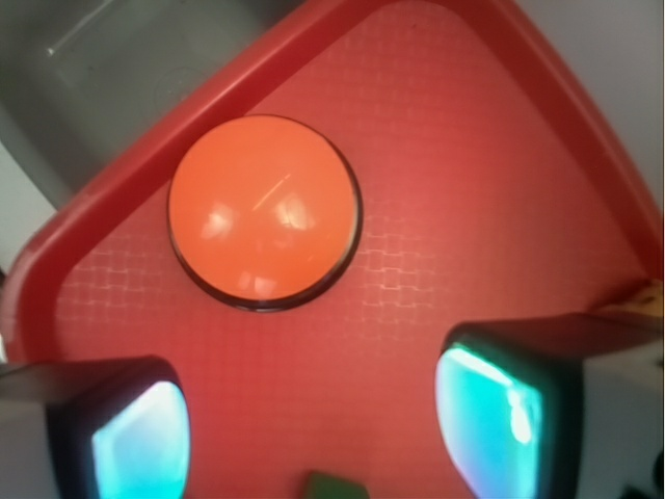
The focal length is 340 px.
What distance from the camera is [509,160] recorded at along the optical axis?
0.168 meters

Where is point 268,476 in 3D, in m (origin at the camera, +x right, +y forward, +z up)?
(-0.023, 0.160, -0.107)

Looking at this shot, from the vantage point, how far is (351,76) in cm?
16.2

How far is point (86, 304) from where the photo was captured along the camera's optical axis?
15.4cm

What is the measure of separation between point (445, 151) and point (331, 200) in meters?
0.074

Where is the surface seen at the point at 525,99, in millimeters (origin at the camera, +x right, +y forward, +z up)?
(108, 169, 80)

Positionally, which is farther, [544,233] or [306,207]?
[544,233]

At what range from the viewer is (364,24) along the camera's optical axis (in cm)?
16.2

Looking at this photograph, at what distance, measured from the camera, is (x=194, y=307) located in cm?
15.7

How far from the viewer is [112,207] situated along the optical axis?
14.7cm

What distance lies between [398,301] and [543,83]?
0.435 feet

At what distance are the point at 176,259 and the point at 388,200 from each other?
0.103 m

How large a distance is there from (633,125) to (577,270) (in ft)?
0.340

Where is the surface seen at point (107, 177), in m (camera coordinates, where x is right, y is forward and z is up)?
(-0.089, 0.142, 0.033)

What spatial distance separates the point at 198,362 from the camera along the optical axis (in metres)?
0.158

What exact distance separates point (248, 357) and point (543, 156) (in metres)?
0.178

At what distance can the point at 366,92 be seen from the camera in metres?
0.163

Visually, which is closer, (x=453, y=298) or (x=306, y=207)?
(x=306, y=207)

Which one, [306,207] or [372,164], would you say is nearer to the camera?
[306,207]

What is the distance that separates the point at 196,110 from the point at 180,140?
1.5 centimetres

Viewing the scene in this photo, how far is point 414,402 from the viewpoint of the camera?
16.4 cm
